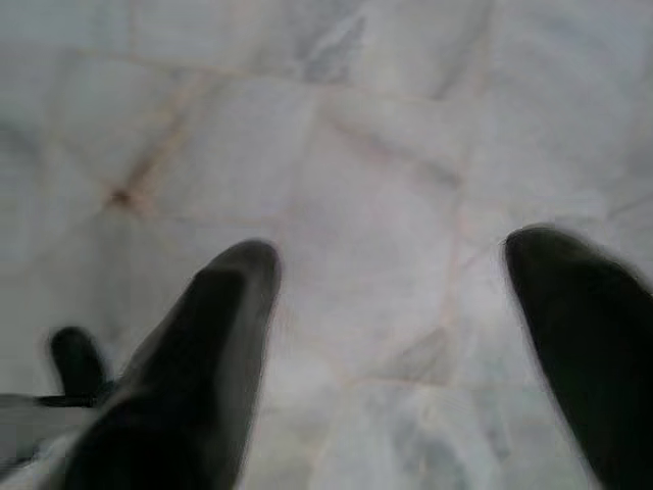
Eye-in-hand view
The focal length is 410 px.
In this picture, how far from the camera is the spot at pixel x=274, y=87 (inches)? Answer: 25.3 inches
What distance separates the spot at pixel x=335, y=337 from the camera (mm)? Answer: 653 millimeters
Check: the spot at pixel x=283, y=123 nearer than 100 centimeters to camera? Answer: yes
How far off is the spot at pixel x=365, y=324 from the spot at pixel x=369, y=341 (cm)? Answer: 2.9 centimeters
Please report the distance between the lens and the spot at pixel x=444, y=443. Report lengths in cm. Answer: 67.4 centimeters
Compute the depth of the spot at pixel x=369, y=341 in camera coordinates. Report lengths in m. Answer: 0.659 meters
